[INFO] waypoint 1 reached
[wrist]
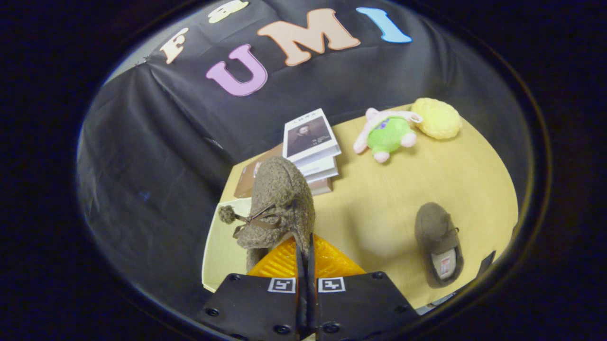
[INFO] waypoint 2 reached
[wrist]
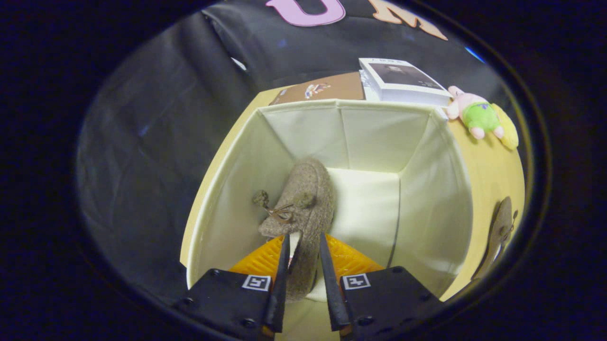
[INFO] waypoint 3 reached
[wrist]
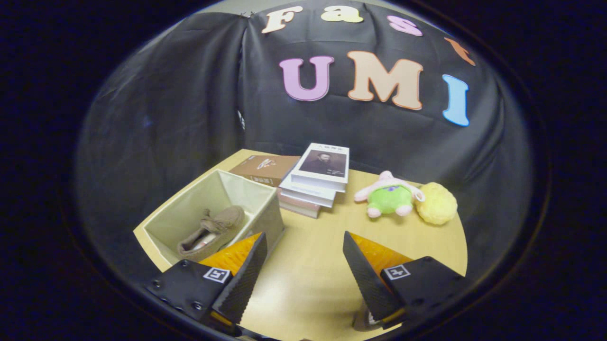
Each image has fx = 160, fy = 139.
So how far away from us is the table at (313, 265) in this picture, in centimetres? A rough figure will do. 32cm.
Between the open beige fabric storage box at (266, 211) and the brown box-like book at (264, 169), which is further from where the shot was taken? The brown box-like book.
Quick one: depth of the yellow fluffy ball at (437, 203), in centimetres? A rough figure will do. 37cm.
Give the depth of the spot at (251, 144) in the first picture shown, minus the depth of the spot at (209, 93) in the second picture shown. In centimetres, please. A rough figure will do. 47cm.
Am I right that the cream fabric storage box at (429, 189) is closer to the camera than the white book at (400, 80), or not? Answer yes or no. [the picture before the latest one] Yes.
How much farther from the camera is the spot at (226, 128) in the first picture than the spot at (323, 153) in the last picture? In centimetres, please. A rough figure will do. 24cm.
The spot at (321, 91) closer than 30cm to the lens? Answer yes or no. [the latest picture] No.
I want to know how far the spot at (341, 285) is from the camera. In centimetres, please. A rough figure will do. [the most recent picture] 27cm.
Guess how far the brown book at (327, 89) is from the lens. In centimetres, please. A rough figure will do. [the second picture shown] 31cm.
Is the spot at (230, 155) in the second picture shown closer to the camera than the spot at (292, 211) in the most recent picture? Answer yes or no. Yes.
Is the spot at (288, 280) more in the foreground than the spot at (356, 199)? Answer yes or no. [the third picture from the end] Yes.
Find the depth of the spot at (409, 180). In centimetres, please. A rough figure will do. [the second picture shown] 17cm.
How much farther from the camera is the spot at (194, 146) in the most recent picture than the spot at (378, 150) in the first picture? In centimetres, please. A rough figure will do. 29cm.
